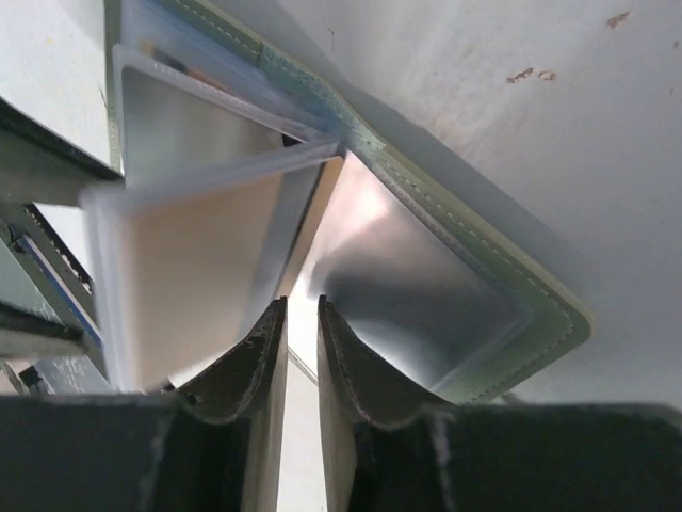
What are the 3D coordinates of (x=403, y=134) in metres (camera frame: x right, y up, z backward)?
(0.014, 0.028, -0.109)

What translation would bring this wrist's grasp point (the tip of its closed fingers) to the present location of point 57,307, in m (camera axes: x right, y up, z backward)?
(-0.247, -0.030, -0.251)

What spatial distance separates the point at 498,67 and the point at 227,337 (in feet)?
0.342

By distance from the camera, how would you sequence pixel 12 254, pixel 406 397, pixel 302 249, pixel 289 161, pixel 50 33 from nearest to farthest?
pixel 406 397, pixel 289 161, pixel 302 249, pixel 50 33, pixel 12 254

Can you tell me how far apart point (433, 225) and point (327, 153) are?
0.032 metres

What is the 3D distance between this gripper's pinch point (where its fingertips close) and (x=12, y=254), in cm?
41.0

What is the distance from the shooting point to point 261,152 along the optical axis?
0.123 metres

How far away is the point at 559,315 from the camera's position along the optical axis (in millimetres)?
105

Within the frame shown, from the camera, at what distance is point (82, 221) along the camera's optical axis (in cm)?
27.5

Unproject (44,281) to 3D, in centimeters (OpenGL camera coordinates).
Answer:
(-26.6, -2.2, -39.0)

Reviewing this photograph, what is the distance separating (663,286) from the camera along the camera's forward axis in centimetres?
9.0

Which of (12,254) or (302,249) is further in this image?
(12,254)

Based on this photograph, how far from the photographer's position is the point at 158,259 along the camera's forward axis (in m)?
0.097

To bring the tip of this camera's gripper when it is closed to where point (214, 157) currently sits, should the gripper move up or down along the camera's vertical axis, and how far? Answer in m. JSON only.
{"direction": "up", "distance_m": 0.045}

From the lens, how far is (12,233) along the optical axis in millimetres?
388

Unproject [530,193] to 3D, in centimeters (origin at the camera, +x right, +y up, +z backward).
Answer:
(3.9, 1.3, -9.7)

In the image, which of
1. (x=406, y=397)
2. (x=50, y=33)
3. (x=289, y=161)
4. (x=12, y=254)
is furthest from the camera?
(x=12, y=254)

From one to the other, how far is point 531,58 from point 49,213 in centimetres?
33.0

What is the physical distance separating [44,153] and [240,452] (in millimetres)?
126

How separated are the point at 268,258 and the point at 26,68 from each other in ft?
0.655

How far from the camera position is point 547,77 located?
8.6 centimetres

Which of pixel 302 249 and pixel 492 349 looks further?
pixel 302 249

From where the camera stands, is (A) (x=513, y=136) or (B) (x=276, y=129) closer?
(A) (x=513, y=136)

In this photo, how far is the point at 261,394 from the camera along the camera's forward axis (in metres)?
0.076

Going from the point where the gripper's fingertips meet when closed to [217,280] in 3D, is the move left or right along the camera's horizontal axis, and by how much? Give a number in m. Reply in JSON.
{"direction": "left", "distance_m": 0.020}

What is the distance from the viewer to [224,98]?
11.7cm

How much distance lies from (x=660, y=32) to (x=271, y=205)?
0.265 ft
